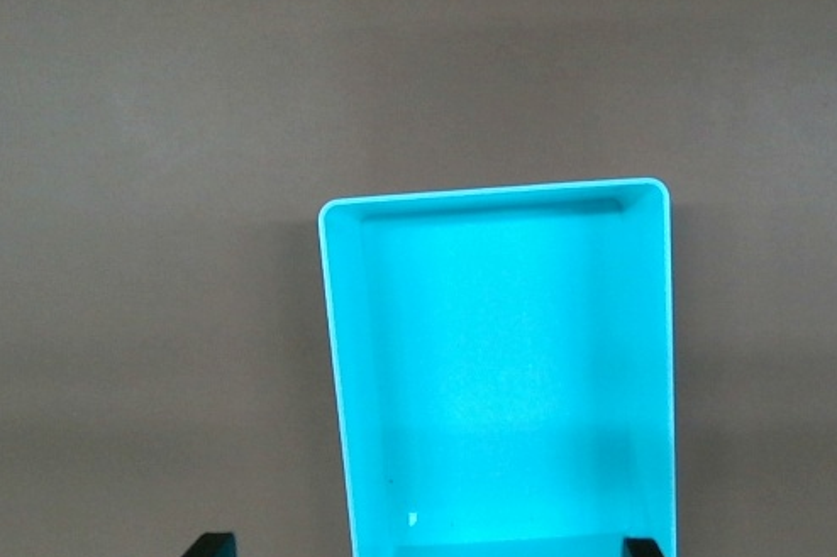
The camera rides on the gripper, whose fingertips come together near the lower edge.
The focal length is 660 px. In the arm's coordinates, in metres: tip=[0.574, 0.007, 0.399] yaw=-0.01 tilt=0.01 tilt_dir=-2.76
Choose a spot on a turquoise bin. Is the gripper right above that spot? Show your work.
Turquoise bin: at (498, 317)
Where the gripper would land: (467, 326)
Gap right in the image ≈ 0.027 m
Gap up in the image ≈ 0.007 m
Image right, in the arm's axes = (cos(yaw), sin(yaw)) = (cos(-0.01), sin(-0.01)) = (1.000, -0.010)
Image up, in the arm's axes = (-sin(yaw), cos(yaw)) = (0.010, 1.000)
Move = gap right × image right + gap up × image up = 0.027 × (1.000, -0.010) + 0.007 × (0.010, 1.000) = (0.027, 0.007) m
Target = tip + move = (0.574, 0.007) + (0.027, 0.007) = (0.601, 0.014) m
Distance to move = √(0.027² + 0.007²) = 0.028 m
Lined up (within 0.02 m)? 0.028 ≥ 0.02, so no
